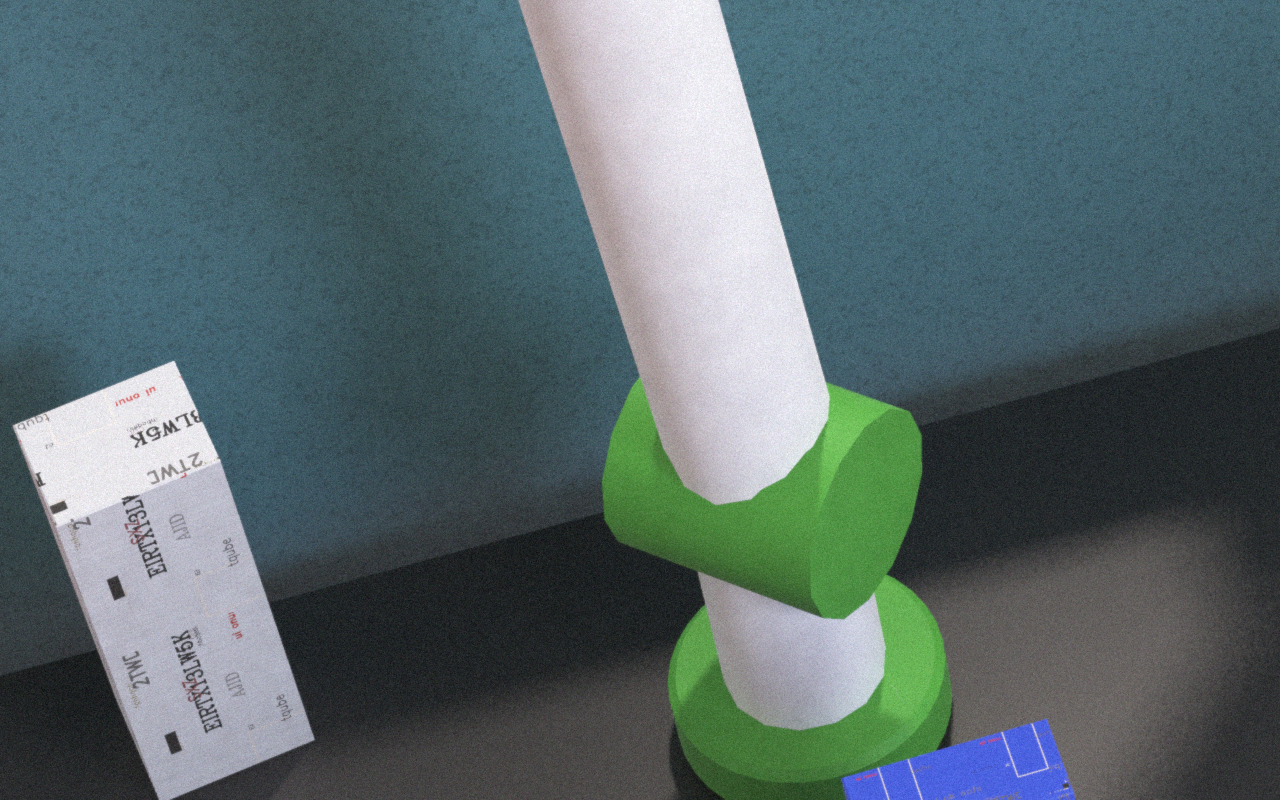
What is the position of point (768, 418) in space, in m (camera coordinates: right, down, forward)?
(0.052, 0.008, 2.271)

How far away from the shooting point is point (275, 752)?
2511 mm

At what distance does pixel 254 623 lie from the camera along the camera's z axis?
2446 mm

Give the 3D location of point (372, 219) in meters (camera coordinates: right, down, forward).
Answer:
(-0.119, -0.080, 2.477)

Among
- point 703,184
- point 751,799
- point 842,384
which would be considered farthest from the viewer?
point 842,384

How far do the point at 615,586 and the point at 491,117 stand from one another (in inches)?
9.39

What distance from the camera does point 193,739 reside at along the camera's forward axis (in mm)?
2484

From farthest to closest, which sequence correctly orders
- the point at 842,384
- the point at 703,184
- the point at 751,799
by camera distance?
the point at 842,384
the point at 751,799
the point at 703,184

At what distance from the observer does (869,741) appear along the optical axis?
2.422 metres

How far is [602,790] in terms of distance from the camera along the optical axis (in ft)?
8.111

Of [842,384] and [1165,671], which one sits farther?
[842,384]

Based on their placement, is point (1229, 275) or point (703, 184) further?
point (1229, 275)

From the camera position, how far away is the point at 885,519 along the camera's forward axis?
2.354 metres

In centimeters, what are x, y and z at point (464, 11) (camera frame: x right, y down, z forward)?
(-7.6, -16.7, 239.6)

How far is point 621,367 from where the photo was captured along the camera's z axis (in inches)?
101.68

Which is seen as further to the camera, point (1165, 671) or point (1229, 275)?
point (1229, 275)

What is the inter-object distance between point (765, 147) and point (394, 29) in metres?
0.197

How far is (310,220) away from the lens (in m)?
2.469

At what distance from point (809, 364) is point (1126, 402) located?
0.329m

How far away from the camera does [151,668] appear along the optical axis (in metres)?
2.441

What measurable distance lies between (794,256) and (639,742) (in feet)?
0.785

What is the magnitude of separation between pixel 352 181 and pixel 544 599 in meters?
0.225

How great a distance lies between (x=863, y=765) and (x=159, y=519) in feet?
1.061
